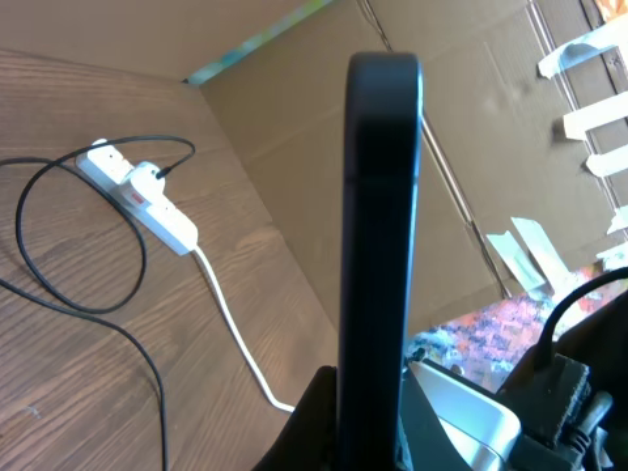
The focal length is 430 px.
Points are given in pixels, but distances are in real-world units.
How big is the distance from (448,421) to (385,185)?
0.354 ft

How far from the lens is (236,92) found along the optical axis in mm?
1040

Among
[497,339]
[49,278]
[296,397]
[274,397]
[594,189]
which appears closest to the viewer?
[49,278]

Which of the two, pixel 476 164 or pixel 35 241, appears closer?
pixel 35 241

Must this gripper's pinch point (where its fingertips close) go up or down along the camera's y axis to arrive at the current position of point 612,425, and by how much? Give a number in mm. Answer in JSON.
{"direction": "down", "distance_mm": 55}

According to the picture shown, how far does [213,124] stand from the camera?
1.04m

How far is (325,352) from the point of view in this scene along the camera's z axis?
1.01 meters

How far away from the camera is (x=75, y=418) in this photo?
0.43 meters

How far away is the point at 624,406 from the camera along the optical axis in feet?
0.57

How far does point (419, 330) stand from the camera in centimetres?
109.9

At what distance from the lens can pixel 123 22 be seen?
0.66 metres

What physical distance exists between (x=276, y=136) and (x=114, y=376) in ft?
2.28

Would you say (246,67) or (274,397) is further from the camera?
(246,67)

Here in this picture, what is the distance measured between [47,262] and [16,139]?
159 mm

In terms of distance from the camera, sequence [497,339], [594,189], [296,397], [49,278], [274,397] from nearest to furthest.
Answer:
1. [49,278]
2. [274,397]
3. [296,397]
4. [594,189]
5. [497,339]

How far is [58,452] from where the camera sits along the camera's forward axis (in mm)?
406

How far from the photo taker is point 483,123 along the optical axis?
0.94m

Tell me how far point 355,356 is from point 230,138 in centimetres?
106.3

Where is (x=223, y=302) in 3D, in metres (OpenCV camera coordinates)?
(-0.151, 0.113, 0.728)

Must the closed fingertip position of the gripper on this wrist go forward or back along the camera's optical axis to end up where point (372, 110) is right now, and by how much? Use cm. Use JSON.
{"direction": "back", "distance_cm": 4.1}

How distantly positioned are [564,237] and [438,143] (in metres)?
0.37

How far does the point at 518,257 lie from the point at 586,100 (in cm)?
38.0

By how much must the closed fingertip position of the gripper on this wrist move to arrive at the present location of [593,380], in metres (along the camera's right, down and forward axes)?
(0.121, 0.032, 0.089)

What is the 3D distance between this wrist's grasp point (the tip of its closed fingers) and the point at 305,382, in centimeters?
81.1

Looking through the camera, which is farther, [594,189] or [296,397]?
[594,189]

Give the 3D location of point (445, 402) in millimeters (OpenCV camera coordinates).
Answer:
(44, 56, 138)

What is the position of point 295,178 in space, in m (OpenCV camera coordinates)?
(-0.045, -0.141, 1.063)
